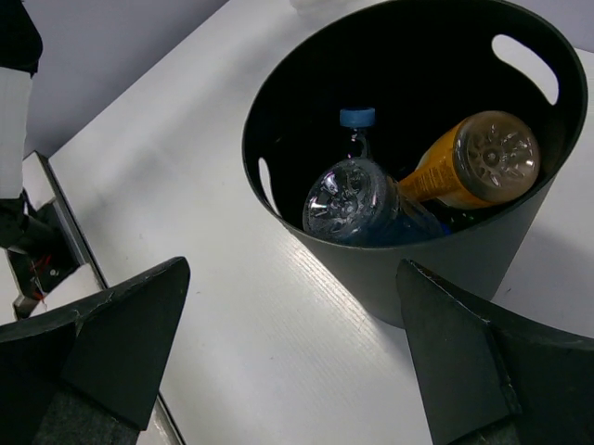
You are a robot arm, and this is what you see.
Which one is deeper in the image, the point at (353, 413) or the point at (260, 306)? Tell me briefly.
That would be the point at (260, 306).

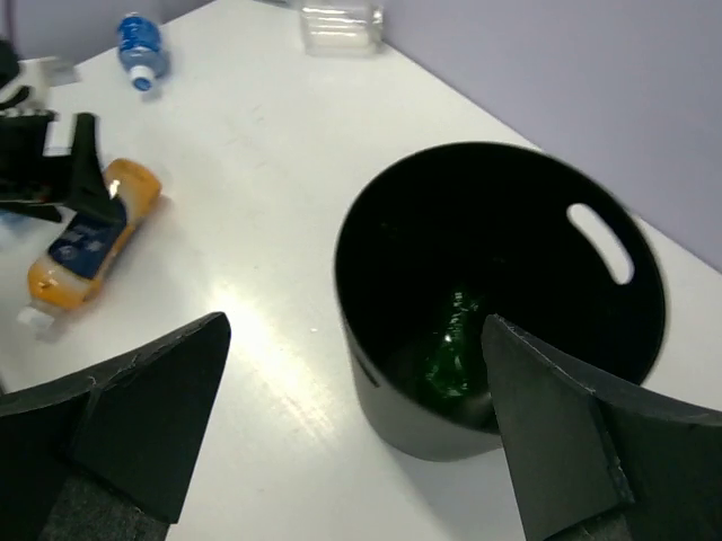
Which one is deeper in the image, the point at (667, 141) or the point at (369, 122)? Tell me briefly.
That would be the point at (369, 122).

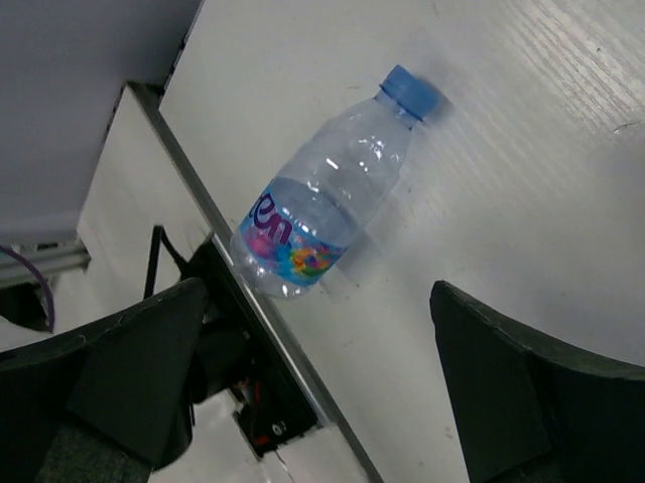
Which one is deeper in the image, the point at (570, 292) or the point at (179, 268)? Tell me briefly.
That would be the point at (179, 268).

